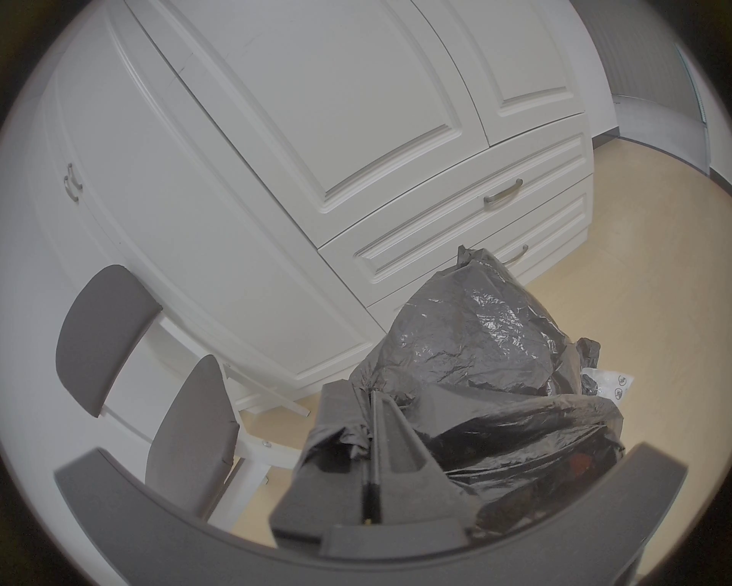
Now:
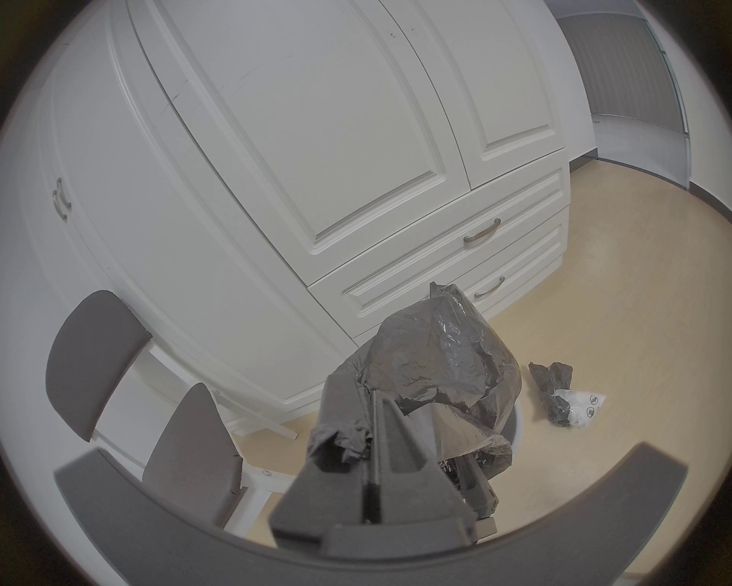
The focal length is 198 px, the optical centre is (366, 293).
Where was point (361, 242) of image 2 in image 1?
[373, 199]
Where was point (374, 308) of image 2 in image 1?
[389, 274]
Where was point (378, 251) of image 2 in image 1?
[391, 209]
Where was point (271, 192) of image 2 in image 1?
[277, 149]
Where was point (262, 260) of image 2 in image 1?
[270, 221]
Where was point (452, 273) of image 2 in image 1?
[472, 237]
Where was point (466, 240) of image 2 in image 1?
[486, 201]
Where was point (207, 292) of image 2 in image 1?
[216, 258]
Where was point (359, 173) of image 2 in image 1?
[368, 126]
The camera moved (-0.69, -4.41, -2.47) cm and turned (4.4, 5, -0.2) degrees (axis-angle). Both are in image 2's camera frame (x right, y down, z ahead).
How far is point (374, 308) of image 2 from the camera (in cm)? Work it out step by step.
In image 1: (389, 274)
Lens distortion: small
Corrected for the turn = (389, 274) rotated by (-4.4, -5, 0.2) degrees = (372, 289)
Disparity in y = 289 - 308 = -19 px
Pixels from centre = 289 - 293 = -4 px
Depth = (focal length * move down - pixels from centre * move ahead) / disparity = (198 * (-4.41) - (-4) * (-2.47)) / (-19) = (-873.18 - 9.88) / (-19) = -883.06 / (-19) = 46.5 cm
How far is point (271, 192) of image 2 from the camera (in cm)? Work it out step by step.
In image 1: (277, 149)
Lens distortion: too large to triangulate
Depth ≈ 28.6 cm
